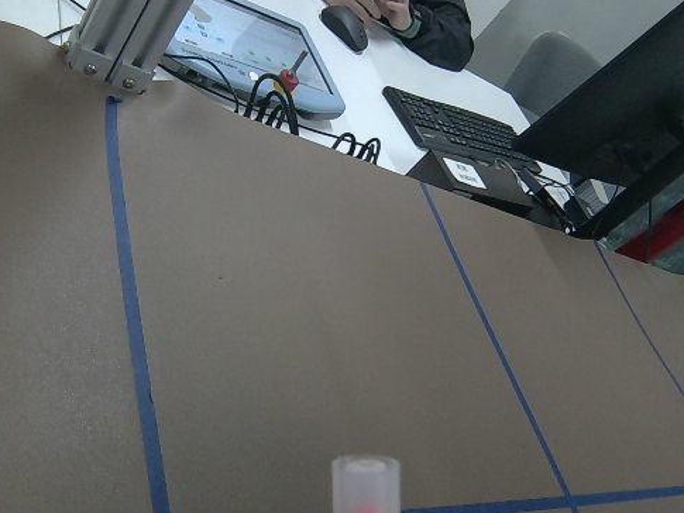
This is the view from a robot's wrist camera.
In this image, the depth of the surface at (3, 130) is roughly 0.445 m.
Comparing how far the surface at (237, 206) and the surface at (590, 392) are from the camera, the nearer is the surface at (237, 206).
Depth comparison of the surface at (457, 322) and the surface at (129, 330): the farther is the surface at (457, 322).
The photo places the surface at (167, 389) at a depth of 0.397 m.
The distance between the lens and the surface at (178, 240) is 0.483 m.
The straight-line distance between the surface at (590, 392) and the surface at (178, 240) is 0.503 m.
